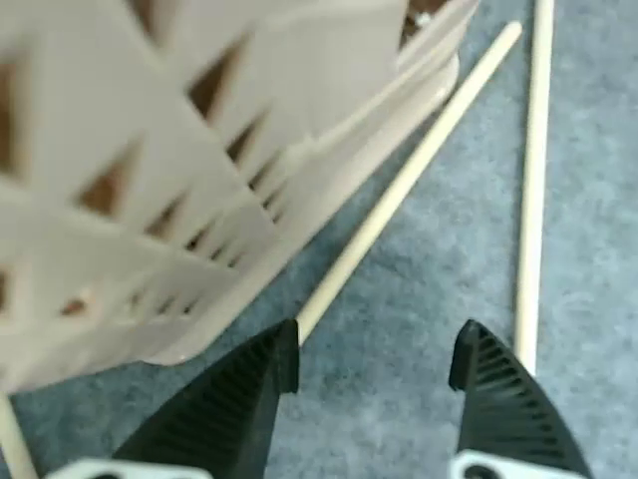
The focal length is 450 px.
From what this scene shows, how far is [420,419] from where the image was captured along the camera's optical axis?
0.487 feet

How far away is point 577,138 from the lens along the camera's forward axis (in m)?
0.16

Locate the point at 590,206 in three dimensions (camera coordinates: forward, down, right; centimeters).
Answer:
(15.5, -1.2, 8.9)

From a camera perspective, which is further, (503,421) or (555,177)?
(555,177)

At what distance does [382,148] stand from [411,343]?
67 millimetres

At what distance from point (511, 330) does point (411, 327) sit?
0.03 meters

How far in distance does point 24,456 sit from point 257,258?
0.326 feet

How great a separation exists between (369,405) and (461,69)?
122 mm

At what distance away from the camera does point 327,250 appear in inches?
6.16

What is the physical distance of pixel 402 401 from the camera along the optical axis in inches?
5.87

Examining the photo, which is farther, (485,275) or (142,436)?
(485,275)

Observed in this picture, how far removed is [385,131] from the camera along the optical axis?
14.9 cm

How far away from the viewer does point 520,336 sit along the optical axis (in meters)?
0.15

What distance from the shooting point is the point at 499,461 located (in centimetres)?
7.6

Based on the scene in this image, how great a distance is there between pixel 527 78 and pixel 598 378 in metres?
0.11

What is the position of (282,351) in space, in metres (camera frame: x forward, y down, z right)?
(0.115, 0.029, -0.012)

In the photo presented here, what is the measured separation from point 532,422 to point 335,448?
0.08 metres

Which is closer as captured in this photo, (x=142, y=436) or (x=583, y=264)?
(x=142, y=436)

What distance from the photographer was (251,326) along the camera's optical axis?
154mm

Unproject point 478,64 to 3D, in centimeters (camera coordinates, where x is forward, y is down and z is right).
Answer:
(16.2, -6.3, 5.3)

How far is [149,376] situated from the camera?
150mm
